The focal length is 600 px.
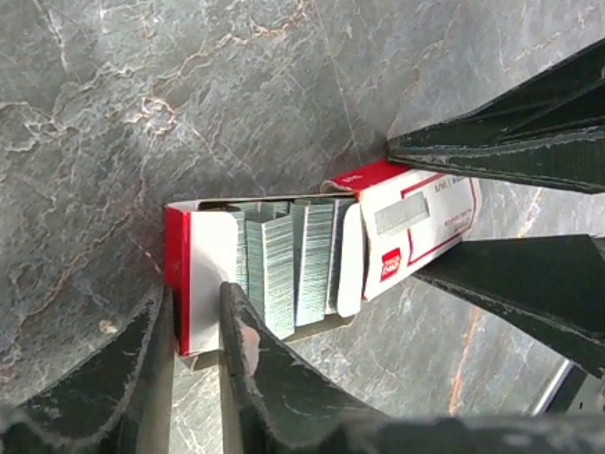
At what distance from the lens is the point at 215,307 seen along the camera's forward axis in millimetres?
148

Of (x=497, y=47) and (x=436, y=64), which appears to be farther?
(x=497, y=47)

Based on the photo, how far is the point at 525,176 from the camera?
17.7 centimetres

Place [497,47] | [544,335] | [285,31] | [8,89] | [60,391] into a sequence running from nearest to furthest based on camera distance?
[60,391] → [8,89] → [285,31] → [544,335] → [497,47]

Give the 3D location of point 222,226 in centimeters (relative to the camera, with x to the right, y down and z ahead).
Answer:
(-2.0, 0.0, 14.6)

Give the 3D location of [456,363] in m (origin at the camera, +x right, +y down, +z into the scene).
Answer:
(0.068, 0.062, 0.289)

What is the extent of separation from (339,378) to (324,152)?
3.22 inches

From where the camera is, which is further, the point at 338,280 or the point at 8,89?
the point at 338,280

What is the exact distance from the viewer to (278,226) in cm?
15.9

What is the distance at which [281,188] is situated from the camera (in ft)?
0.591

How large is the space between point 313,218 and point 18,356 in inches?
3.36

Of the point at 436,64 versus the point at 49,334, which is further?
the point at 436,64

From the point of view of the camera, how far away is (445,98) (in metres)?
0.246

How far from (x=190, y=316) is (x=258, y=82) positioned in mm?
68

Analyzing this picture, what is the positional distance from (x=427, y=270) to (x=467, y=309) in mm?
74

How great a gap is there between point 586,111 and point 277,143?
90mm

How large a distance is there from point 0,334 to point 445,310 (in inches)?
7.79

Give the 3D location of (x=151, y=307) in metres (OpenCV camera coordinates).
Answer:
(-0.031, 0.017, 0.120)

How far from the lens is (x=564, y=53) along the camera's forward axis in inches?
13.03

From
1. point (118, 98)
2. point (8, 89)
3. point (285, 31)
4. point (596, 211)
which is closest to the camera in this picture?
point (8, 89)

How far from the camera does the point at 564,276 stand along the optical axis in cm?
20.9

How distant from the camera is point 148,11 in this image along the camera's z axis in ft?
0.446

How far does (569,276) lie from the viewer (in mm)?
208
